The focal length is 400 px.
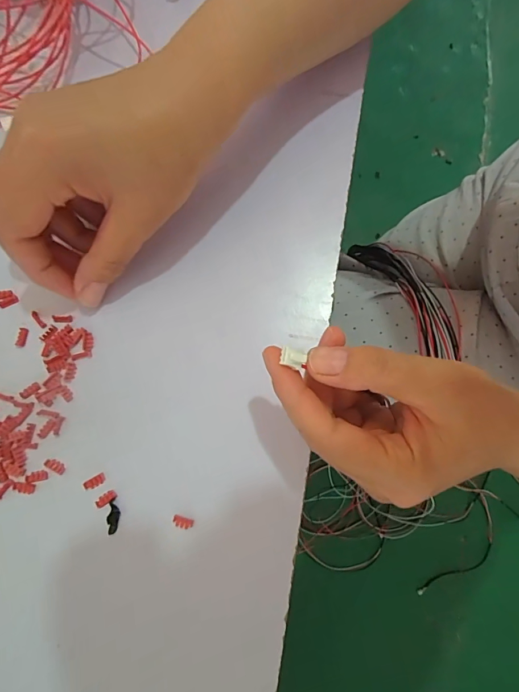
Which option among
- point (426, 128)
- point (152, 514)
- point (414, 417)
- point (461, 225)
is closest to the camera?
point (414, 417)

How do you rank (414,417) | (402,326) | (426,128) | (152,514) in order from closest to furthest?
1. (414,417)
2. (152,514)
3. (402,326)
4. (426,128)

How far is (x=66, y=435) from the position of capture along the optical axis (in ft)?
0.732

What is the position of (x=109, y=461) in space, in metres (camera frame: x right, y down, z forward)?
(-0.082, 0.064, 0.220)

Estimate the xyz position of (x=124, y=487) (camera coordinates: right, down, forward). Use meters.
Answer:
(-0.072, 0.077, 0.215)

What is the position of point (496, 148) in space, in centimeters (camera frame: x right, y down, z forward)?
(80.7, -66.7, 133.6)

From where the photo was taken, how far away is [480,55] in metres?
1.230

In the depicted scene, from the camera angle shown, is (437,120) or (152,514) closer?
(152,514)

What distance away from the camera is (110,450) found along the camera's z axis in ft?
0.728

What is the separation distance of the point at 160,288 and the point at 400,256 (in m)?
0.330

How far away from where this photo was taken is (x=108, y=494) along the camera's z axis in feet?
0.698

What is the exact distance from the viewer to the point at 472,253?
0.452m

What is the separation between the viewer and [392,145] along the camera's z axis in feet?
3.966

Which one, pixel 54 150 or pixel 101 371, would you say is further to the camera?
pixel 101 371

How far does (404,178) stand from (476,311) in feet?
3.245

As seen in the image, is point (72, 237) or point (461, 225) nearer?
point (72, 237)

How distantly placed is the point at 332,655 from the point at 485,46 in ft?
6.191

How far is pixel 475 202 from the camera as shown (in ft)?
1.493

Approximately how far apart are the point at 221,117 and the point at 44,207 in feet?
0.317

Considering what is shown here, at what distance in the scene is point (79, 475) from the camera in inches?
8.53

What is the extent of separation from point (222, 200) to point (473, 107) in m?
1.393

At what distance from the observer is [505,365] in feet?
1.257

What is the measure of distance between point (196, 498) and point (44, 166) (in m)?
0.173
